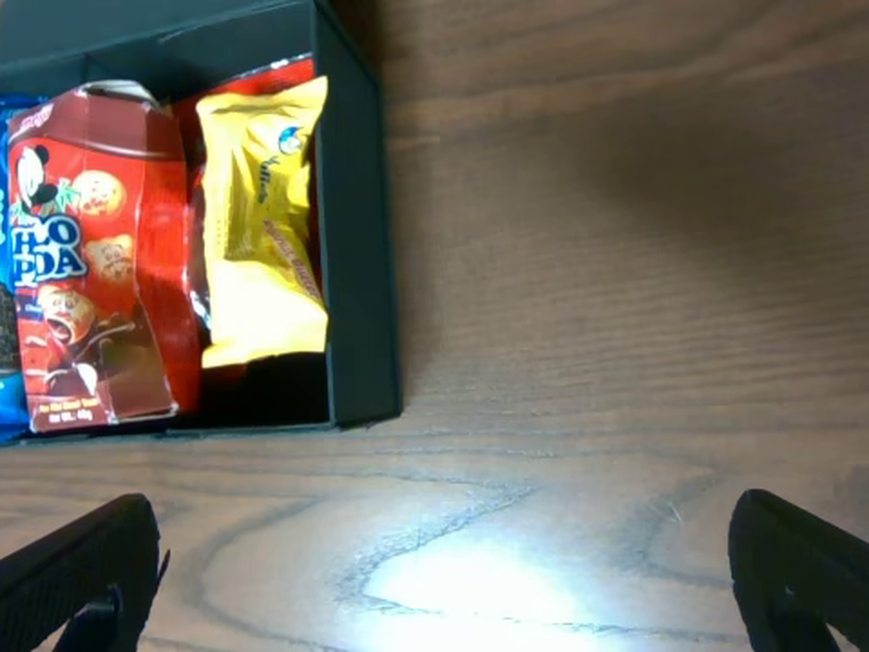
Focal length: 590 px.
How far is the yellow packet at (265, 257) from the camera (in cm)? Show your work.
Actual size ≈ 10.5 cm
Opposite edges: (262, 96), (268, 355)
Size in the image = √((268 - 262)² + (355 - 96)²) = 259 px
Depth = focal length · actual size / size in the image = 590 · 10.5 / 259 = 23.9 cm
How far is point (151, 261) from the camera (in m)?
0.26
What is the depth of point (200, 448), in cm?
32.7
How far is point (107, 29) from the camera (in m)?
0.27
